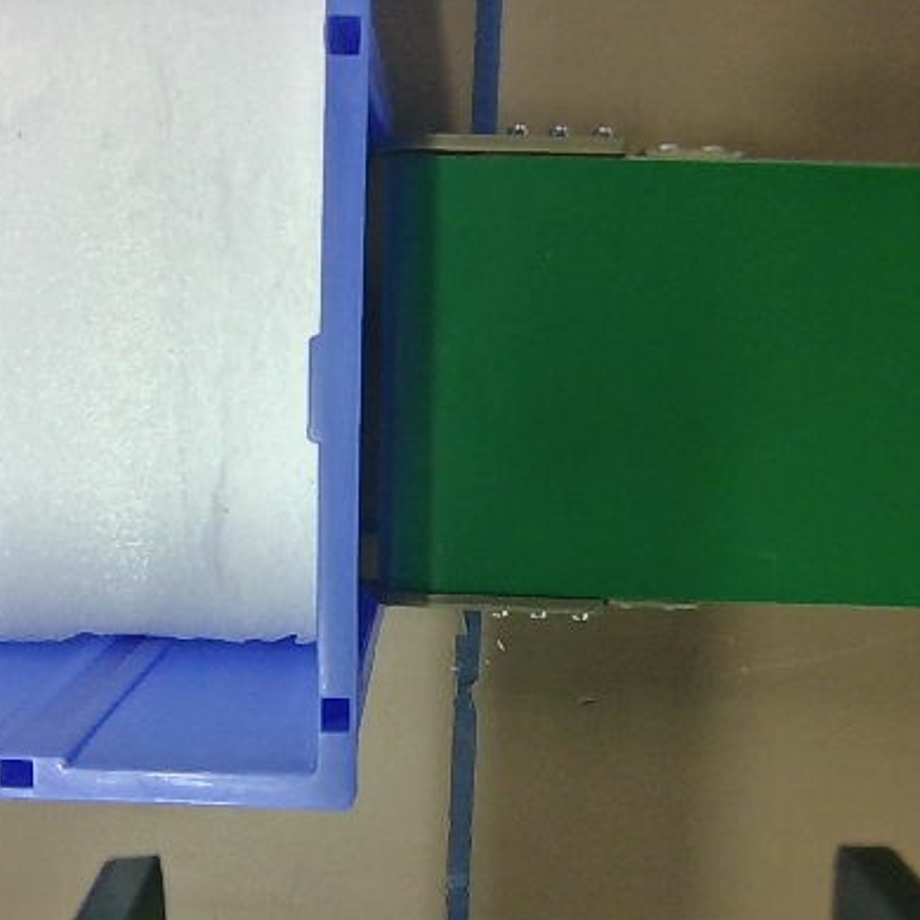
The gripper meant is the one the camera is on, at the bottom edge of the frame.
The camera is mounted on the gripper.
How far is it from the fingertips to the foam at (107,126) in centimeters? 32.5 cm
